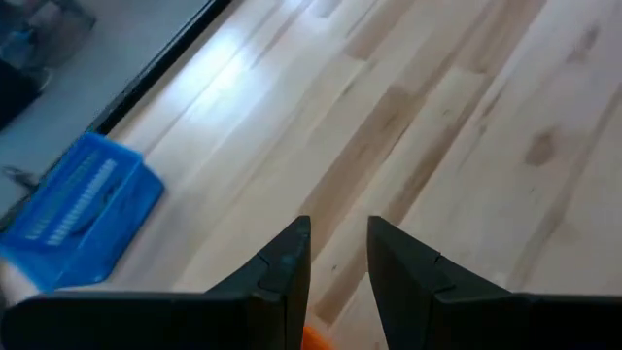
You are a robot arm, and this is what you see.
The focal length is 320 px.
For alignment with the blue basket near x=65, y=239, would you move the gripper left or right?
left
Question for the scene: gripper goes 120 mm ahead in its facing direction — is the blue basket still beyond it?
yes
